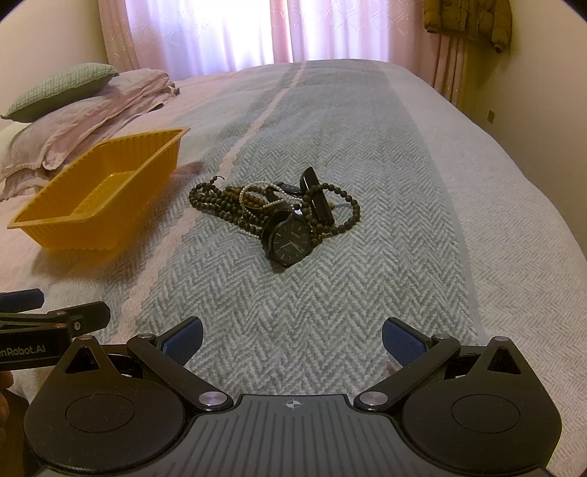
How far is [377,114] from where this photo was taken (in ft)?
1.639

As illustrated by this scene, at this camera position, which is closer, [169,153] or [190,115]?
[169,153]

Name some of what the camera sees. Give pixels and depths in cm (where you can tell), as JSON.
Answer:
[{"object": "pearl bracelet", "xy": [253, 191]}, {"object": "black wristwatch", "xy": [291, 240], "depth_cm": 25.9}, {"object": "hanging jacket", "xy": [466, 18]}, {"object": "empty orange plastic tray", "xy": [98, 194], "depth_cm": 37.7}]

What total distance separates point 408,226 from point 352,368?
156 millimetres

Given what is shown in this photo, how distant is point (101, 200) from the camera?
0.367m

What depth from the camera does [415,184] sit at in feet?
1.039

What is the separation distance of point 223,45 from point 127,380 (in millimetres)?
2145

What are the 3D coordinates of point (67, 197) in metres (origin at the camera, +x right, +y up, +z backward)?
(-0.353, 0.088, -0.321)

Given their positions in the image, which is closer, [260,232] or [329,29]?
[260,232]

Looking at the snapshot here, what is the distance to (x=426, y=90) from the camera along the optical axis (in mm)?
633

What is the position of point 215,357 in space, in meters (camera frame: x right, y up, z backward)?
(-0.058, -0.080, -0.196)

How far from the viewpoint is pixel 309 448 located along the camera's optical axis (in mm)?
43

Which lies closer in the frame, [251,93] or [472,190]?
[472,190]

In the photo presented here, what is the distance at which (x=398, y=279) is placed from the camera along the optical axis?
22.0 cm

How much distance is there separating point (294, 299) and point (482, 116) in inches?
83.39

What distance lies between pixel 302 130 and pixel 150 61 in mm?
2033

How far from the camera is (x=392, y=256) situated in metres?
0.237

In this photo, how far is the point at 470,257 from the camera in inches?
8.94
